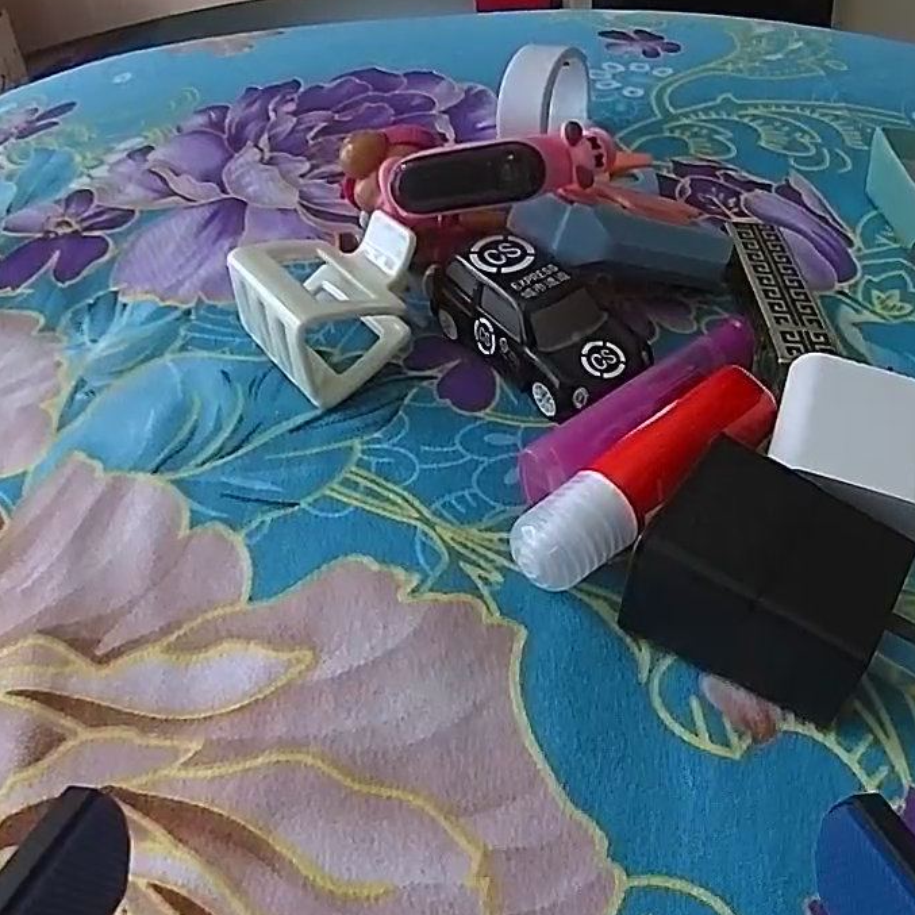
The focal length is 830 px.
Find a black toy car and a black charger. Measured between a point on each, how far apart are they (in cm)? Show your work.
Black toy car: pixel (541, 322), depth ≈ 21.0 cm
Black charger: pixel (762, 577), depth ≈ 15.0 cm
Offset in the image plane ≈ 7.4 cm
Depth offset = 21.0 − 15.0 = 6.0 cm
Total distance = √(offset in the image plane² + depth offset²) = √(7.4² + 6.0²) = 9.5 cm
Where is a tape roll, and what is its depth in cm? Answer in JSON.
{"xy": [545, 89], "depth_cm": 28.1}
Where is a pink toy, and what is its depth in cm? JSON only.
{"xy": [507, 172], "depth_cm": 20.6}
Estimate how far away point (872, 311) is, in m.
0.245
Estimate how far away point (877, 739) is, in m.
0.154
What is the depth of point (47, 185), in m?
0.343
